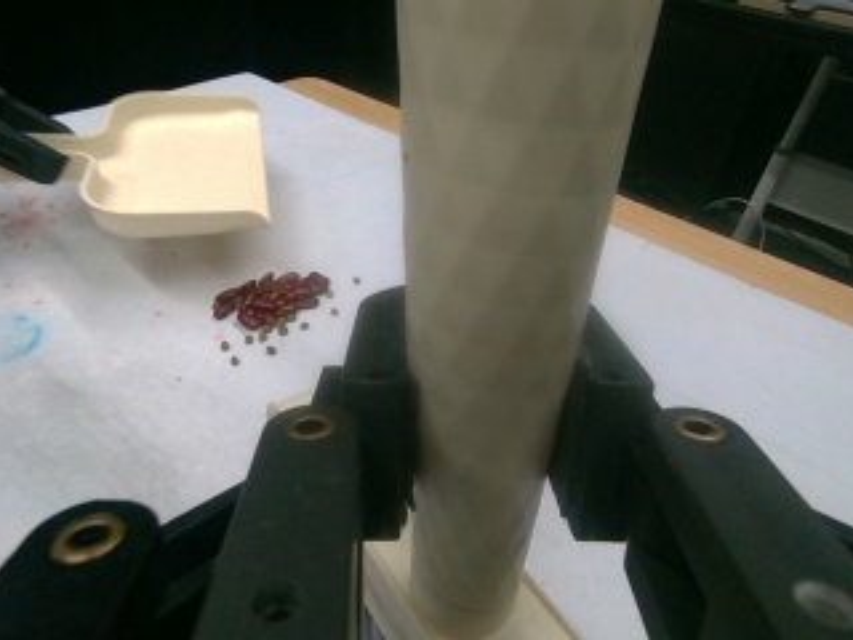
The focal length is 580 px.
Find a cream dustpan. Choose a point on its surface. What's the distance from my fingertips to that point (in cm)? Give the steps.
Where the fingertips would meet: pixel (471, 353), depth ≈ 11.2 cm
Cream dustpan: pixel (169, 169), depth ≈ 38.2 cm
Forward = object depth − fingertip depth = 38.2 − 11.2 = 27.0 cm
Right of the fingertips ≈ -17.8 cm
Down from the fingertips ≈ -10.6 cm
Distance = √(forward² + right² + down²) = √(27.0² + (-17.8)² + (-10.6)²) = 34.0 cm
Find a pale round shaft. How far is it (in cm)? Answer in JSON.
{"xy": [523, 68], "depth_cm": 5.1}
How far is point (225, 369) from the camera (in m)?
0.314
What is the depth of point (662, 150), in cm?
181.7
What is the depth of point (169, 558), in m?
0.063
